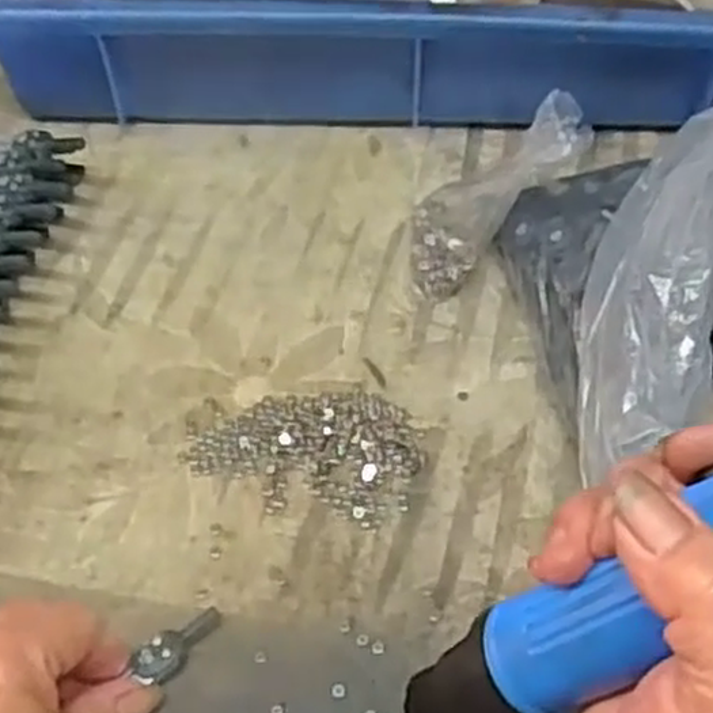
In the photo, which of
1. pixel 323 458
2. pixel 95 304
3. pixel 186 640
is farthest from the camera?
pixel 95 304

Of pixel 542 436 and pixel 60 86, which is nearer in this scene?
pixel 542 436

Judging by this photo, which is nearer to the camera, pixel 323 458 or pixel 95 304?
pixel 323 458

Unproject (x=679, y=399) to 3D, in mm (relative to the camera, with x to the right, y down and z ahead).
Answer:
(122, 16, 384)

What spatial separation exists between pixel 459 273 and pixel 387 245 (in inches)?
1.66

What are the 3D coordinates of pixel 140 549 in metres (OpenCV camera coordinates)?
(-0.083, 0.074, 0.403)

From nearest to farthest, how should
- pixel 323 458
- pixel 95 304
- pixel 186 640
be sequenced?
pixel 186 640
pixel 323 458
pixel 95 304

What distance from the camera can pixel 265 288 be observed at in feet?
1.582

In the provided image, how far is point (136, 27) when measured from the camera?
477mm

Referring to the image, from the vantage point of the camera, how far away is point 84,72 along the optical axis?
505 millimetres

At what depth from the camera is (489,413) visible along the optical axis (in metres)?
0.441

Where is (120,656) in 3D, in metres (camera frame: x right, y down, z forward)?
(-0.082, 0.104, 0.364)

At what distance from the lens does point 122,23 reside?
1.567ft

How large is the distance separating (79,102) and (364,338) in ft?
0.625

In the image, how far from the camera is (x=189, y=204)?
0.513 meters

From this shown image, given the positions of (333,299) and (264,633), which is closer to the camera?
(264,633)

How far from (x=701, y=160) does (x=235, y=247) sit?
0.707 ft

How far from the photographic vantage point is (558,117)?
44.5 centimetres

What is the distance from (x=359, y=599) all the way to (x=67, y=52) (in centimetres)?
29.0

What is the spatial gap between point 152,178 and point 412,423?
0.632 feet

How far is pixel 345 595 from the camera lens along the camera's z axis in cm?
39.0

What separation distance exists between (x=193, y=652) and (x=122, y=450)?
0.094 m

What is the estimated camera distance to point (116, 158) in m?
0.531
